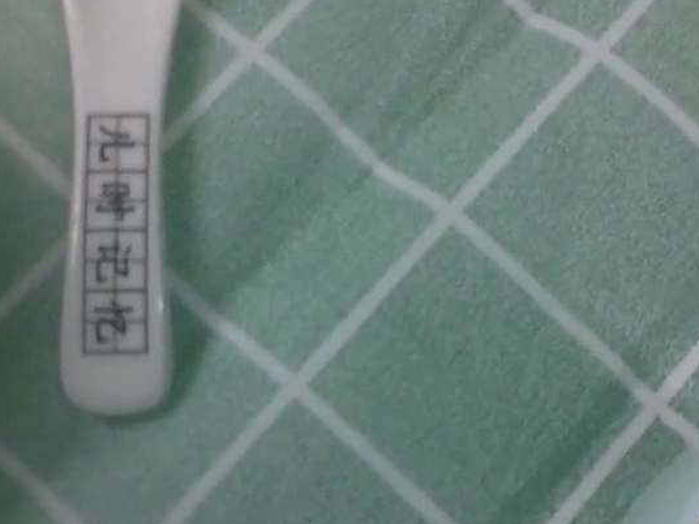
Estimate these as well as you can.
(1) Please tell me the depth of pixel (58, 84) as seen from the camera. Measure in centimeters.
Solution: 20.7 cm
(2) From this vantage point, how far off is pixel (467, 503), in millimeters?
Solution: 189 mm
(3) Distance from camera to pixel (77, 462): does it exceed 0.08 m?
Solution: yes
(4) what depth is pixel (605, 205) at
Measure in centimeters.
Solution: 20.3 cm
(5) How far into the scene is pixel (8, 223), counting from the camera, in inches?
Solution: 7.9 in
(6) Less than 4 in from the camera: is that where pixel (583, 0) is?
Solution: no
